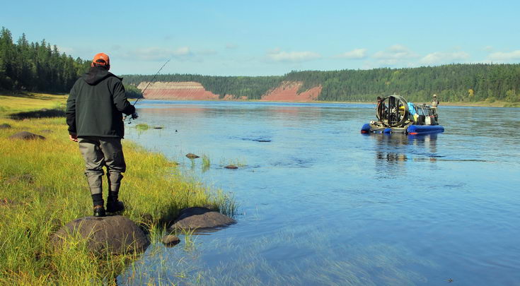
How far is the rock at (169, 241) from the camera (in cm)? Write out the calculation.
Endpoints: (161, 241), (179, 238)
True size ≈ 32.7 cm
Size in the image = √((179 - 161)² + (241 - 238)²) = 18 px
Focal length ≈ 490 px
Depth = focal length × true size / size in the image = 490 × 32.7 / 18 = 890.2 cm
